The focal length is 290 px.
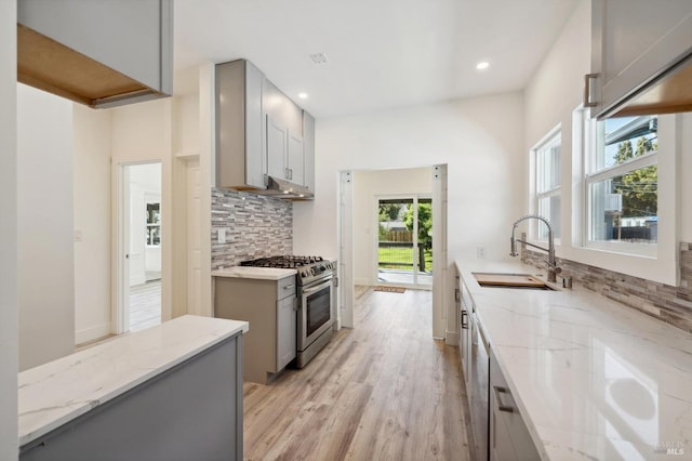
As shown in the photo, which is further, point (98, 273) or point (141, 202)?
point (141, 202)

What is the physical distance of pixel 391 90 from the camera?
3.14 metres

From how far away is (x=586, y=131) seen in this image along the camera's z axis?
76.0 inches

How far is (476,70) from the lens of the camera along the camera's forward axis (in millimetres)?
2766

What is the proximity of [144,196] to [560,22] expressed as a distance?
7170 millimetres

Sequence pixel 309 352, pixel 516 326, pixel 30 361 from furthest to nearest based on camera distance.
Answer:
pixel 309 352
pixel 30 361
pixel 516 326

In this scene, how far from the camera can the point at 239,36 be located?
2277mm

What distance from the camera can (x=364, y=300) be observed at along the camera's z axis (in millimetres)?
5285

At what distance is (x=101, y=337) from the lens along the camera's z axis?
11.5 ft

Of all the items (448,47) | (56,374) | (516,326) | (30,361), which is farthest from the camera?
(448,47)

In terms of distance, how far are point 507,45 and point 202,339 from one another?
2.99 m

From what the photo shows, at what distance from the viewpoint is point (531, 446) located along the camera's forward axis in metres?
0.66

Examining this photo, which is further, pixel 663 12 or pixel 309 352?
pixel 309 352

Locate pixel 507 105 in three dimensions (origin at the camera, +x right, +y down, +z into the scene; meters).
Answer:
(1.80, -1.39, 3.21)

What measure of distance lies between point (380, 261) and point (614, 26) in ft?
19.8

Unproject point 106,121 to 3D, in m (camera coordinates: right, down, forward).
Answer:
(-2.99, -1.36, 3.59)

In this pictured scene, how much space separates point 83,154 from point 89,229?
0.89 metres

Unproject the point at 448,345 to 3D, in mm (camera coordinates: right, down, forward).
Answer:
(1159, 1306, 3262)

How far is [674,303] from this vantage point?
117 centimetres

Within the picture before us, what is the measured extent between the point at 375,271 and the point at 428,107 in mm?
3858

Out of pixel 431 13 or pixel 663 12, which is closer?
pixel 663 12

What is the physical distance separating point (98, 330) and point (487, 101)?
5.32 metres

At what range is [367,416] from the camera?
2047mm
